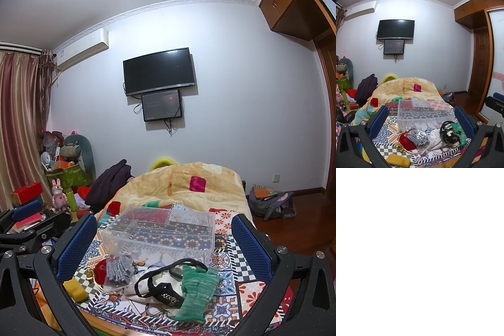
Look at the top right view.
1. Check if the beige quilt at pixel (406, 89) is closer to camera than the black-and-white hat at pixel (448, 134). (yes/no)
No.
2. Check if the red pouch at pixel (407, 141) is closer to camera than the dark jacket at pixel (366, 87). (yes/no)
Yes.
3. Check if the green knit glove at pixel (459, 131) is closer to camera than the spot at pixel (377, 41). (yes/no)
Yes.
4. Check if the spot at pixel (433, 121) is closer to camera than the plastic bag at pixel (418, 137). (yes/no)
No.
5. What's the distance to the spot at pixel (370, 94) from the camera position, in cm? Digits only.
69.6
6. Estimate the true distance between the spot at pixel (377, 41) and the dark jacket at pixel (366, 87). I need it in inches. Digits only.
41.7
